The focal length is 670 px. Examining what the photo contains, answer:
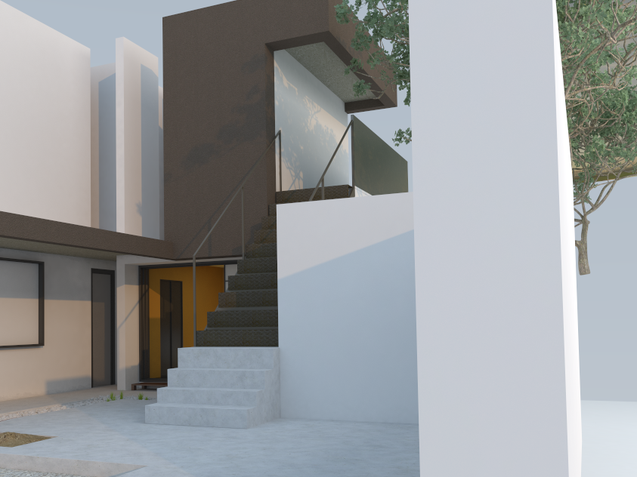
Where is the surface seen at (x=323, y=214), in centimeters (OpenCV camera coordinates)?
(5, -24, 690)

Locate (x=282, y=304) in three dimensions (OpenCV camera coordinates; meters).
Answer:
(-0.38, 0.69, 6.96)

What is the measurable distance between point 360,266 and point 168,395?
7.78ft

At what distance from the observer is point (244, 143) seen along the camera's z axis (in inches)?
385

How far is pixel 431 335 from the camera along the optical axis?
2.34 m

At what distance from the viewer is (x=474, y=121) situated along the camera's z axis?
2.36 m

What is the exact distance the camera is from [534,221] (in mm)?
2251

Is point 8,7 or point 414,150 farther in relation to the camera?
point 8,7

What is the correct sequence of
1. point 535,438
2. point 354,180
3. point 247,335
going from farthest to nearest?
point 354,180 > point 247,335 > point 535,438

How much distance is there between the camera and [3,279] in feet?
30.9

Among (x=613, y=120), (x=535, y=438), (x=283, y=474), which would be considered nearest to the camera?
(x=535, y=438)

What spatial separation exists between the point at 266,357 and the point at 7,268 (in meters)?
4.86

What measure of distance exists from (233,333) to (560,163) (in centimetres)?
534

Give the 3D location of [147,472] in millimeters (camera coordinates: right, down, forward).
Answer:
(-1149, 1576, 4353)

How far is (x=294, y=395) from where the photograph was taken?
6.80m

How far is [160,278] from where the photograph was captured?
11637 millimetres

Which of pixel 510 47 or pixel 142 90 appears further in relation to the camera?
pixel 142 90

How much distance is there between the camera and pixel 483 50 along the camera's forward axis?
93.7 inches

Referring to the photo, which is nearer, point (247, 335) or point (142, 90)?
point (247, 335)

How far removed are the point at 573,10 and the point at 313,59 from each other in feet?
14.2

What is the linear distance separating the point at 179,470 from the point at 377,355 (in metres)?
2.65

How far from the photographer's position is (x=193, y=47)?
10.3m

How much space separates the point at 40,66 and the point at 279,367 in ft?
21.9
